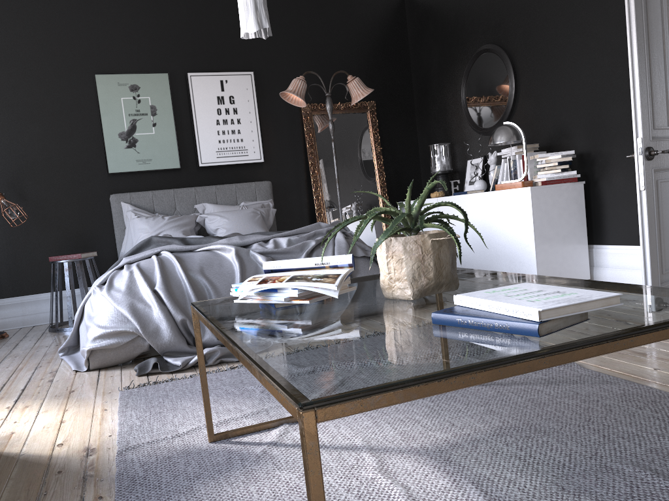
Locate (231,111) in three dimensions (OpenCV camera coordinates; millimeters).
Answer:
(-1191, -1749, 6705)

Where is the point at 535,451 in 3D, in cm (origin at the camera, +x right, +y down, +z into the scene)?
(66, 62, 190)

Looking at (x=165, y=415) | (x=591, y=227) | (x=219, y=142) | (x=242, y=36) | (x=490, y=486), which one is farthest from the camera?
(x=219, y=142)

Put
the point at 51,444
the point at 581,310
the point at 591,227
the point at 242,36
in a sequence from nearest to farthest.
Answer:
the point at 581,310 → the point at 51,444 → the point at 242,36 → the point at 591,227

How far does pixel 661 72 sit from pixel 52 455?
377cm

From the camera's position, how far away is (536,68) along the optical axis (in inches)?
213

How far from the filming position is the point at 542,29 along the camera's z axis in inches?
207

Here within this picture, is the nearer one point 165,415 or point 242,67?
point 165,415

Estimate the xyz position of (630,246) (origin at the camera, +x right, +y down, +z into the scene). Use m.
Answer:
(2.38, -0.13, 4.66)

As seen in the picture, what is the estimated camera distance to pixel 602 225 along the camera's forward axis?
491cm

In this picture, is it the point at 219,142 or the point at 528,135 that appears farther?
the point at 219,142

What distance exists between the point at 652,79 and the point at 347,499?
118 inches

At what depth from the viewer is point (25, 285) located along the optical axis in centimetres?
608

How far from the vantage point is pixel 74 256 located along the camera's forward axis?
219 inches

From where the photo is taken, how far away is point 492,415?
2.24m

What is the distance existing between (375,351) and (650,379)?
1848mm

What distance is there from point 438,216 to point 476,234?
3.87m

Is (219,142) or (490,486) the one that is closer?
(490,486)

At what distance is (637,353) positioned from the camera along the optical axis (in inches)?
113

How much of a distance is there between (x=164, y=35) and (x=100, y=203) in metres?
2.01

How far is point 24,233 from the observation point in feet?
19.9

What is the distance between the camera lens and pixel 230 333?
1529 mm

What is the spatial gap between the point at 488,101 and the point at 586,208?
5.58 ft
